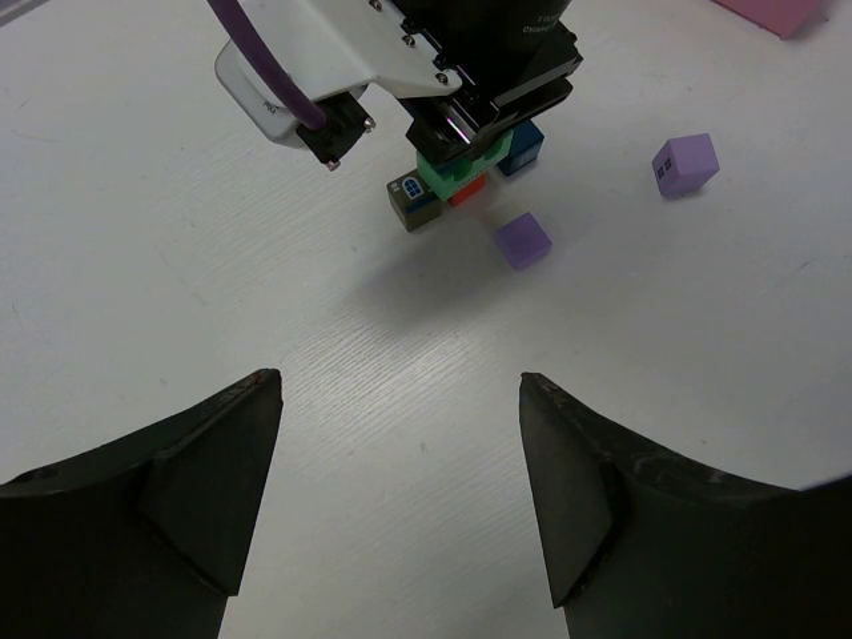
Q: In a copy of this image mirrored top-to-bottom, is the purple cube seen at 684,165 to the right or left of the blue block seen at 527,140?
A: Right
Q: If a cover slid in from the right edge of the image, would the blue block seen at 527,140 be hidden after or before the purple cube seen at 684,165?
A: After
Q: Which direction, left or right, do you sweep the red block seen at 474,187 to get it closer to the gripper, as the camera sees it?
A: Left
